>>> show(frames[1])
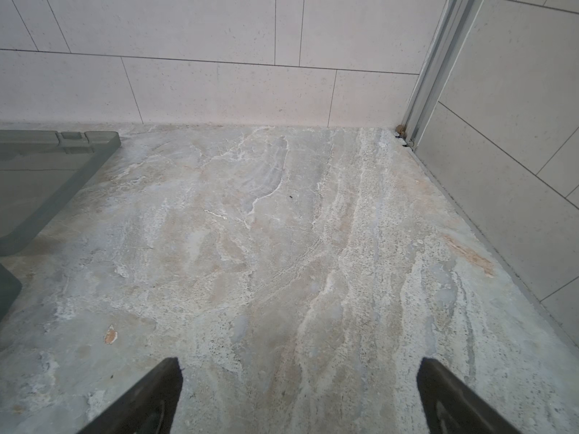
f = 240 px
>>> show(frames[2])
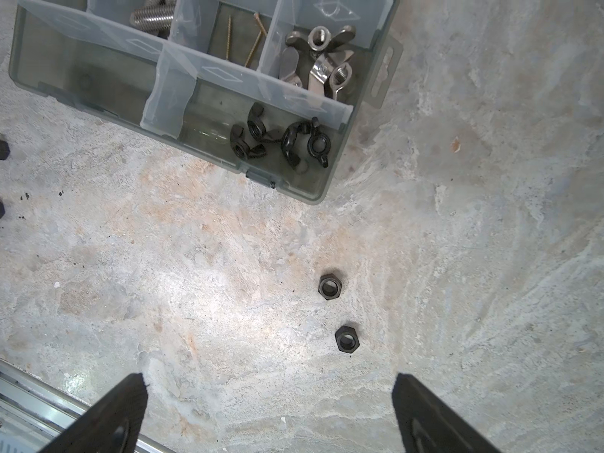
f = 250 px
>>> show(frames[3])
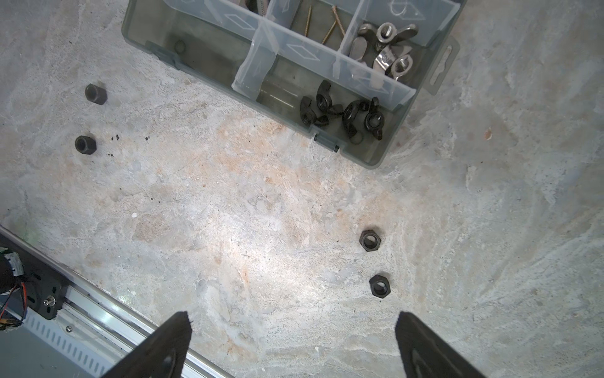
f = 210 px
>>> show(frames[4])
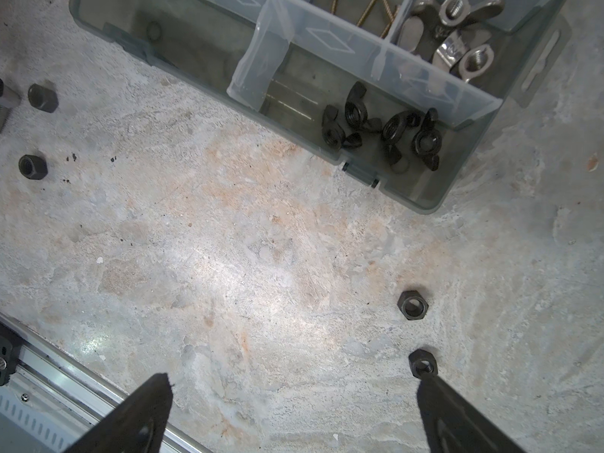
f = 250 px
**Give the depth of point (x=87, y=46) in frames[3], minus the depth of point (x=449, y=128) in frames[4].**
84 mm.

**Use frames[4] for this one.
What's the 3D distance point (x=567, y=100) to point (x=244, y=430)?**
392 mm.

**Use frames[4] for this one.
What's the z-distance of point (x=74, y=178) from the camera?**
262 mm.

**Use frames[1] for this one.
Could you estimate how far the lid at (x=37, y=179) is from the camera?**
276 mm.

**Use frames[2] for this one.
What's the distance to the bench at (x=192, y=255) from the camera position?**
258 mm.

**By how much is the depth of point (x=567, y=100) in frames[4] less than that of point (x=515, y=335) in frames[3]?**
40 mm.

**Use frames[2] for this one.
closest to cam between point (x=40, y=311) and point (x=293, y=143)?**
Point (x=293, y=143).

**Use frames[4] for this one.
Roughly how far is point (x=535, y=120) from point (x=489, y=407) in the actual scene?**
224 mm.

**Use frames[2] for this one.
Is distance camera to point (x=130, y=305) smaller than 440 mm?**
Yes.

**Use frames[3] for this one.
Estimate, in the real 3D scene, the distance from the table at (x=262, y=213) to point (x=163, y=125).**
171 mm.

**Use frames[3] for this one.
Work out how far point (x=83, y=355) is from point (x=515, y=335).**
601 mm.

